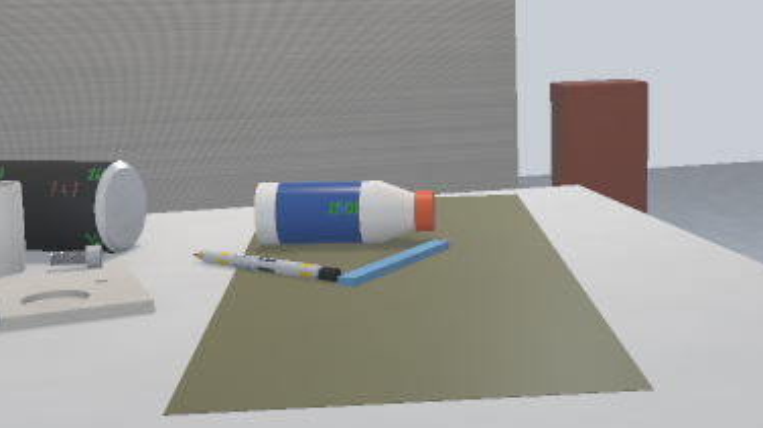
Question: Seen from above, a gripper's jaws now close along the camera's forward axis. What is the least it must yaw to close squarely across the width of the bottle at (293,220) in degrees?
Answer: 7 degrees

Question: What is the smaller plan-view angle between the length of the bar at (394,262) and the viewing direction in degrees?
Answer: 32 degrees

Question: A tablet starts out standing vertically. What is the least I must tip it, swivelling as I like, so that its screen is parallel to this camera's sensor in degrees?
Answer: 10 degrees

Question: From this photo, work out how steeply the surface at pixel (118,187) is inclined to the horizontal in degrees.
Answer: 89 degrees

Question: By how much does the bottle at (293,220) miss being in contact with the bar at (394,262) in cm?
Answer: 1 cm

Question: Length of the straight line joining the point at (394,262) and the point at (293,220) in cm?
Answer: 11 cm

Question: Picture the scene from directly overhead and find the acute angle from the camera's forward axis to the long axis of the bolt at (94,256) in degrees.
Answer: 82 degrees

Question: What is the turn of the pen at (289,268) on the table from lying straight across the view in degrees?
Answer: 39 degrees

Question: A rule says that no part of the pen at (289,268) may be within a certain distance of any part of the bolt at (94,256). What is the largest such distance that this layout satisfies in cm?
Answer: 6 cm

